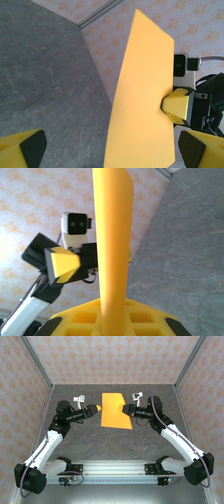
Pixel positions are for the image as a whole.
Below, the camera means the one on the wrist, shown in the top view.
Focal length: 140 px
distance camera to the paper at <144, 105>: 5.8 inches
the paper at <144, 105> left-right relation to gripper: right
